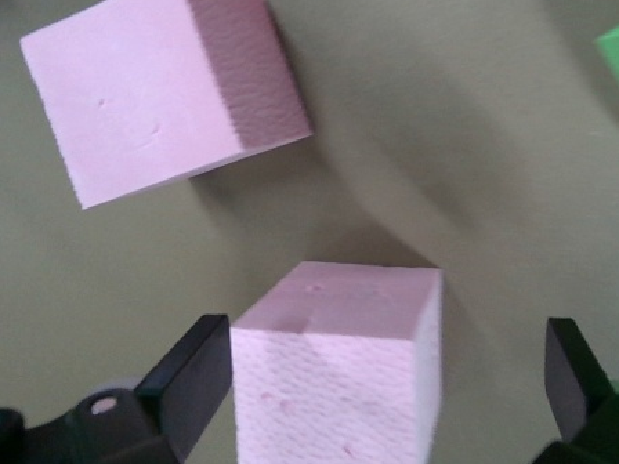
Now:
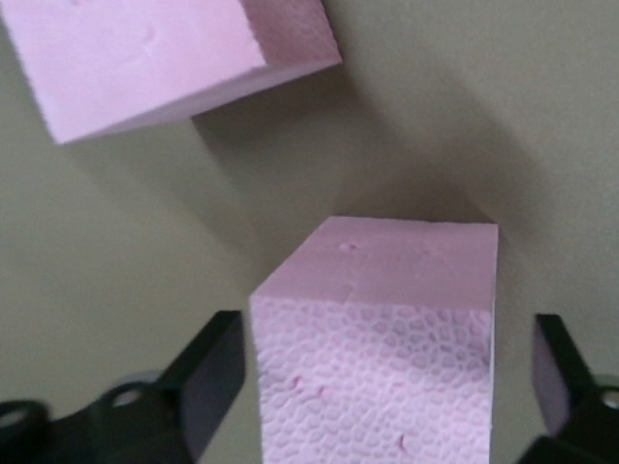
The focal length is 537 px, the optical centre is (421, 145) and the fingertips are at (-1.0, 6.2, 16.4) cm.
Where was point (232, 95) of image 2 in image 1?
[223, 163]
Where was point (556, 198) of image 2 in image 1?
[489, 246]
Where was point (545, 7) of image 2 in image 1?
[472, 94]
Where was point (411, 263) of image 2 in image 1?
[361, 301]
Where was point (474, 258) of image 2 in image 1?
[414, 298]
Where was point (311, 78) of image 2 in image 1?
[288, 146]
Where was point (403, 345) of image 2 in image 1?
[348, 368]
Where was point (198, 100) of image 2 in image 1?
[194, 172]
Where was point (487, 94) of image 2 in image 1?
[429, 162]
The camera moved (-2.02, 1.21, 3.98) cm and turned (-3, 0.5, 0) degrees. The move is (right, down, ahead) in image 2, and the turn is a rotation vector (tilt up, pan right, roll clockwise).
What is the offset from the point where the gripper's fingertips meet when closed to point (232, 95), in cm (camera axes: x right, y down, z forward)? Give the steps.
In image 1: (223, 163)
Lens distortion: small
Without the rotation = (223, 163) rotated by (3, -0.5, 0) degrees = (218, 135)
Shift in y = 135 − 95 = 40 px
Pixels from centre = 135 − 145 = -10 px
Depth = (focal length × move down − pixels from centre × move ahead) ÷ shift = (537 × 1.21 − (-10) × 3.98) ÷ 40 = (649.77 − (-39.8)) ÷ 40 = 689.57 ÷ 40 = 17.2 cm
Right of the camera = (x − centre x) × depth ÷ focal length = (232 − 421) × 17.2 ÷ 537 = -6.1 cm
Down from the camera = (y − centre y) × depth ÷ focal length = (95 − 145) × 17.2 ÷ 537 = -1.6 cm
From the fingertips = (right, down, depth) − fingertips = (-6.1, -1.6, 17.2) − (-1.0, 6.2, 16.4) = (-5.1, -7.8, 0.8) cm
Is that point where the fingertips would close? no
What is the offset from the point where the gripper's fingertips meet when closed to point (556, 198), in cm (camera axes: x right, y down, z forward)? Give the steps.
In image 1: (489, 246)
Lens distortion: small
Without the rotation = (489, 246) rotated by (3, -0.5, 0) degrees = (484, 217)
Shift in x = 484 − 556 = -72 px
Pixels from centre = 484 − 421 = 63 px
Depth = (focal length × move right − pixels from centre × move ahead) ÷ shift = (537 × (-2.02) − 63 × 3.98) ÷ (-72) = (-1084.74 − 250.74) ÷ (-72) = -1335.48 ÷ (-72) = 18.5 cm
Right of the camera = (x − centre x) × depth ÷ focal length = (556 − 421) × 18.5 ÷ 537 = 4.7 cm
Down from the camera = (y − centre y) × depth ÷ focal length = (198 − 145) × 18.5 ÷ 537 = 1.8 cm
From the fingertips = (right, down, depth) − fingertips = (4.7, 1.8, 18.5) − (-1.0, 6.2, 16.4) = (5.7, -4.4, 2.1) cm
Is that point where the fingertips would close? no
